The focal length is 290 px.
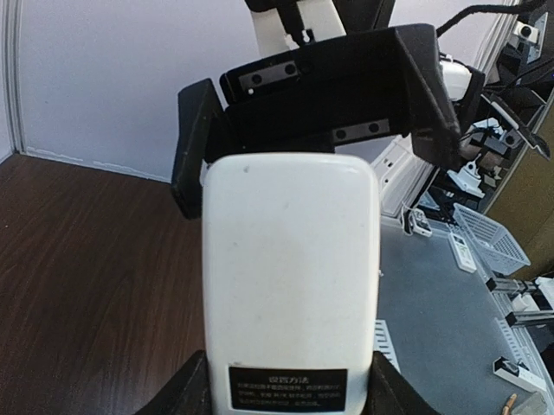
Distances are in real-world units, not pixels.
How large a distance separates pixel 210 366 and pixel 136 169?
61.5cm

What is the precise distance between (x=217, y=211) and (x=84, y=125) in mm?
655

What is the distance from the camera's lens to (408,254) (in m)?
0.610

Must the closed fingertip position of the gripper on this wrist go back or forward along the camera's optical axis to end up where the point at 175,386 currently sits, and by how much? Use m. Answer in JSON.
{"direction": "back", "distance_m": 0.025}

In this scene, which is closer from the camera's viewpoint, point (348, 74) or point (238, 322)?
point (238, 322)

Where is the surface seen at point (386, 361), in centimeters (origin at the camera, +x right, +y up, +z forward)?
(3.3, -4.7, 8.1)

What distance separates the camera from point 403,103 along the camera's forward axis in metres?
0.142

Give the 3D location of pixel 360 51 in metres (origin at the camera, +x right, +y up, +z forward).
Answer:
(0.037, 0.080, 0.123)

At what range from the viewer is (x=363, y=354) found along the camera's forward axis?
0.258ft

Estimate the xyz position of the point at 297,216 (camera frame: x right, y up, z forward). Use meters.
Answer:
(0.004, 0.000, 0.082)

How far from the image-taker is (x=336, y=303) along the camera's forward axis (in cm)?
8.0

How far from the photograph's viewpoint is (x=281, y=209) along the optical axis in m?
0.082

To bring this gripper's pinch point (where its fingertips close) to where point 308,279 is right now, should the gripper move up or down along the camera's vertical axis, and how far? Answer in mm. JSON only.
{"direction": "up", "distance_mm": 35}

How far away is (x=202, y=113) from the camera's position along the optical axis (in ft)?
0.405

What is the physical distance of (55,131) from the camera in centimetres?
52.8

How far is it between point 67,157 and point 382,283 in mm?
742

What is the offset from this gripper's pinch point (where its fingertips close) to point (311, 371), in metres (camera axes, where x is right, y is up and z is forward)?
(0.007, 0.007, -0.015)

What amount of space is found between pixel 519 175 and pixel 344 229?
2.993m

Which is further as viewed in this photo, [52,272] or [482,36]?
[482,36]

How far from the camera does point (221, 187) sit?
0.273 ft

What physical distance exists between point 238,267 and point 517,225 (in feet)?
9.640

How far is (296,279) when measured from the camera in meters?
0.081

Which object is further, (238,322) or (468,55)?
(468,55)

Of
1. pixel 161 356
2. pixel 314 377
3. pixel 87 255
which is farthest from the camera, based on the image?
pixel 87 255

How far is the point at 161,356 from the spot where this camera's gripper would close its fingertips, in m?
0.280

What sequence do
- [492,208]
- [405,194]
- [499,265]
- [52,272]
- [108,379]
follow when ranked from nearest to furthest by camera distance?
1. [108,379]
2. [52,272]
3. [405,194]
4. [499,265]
5. [492,208]
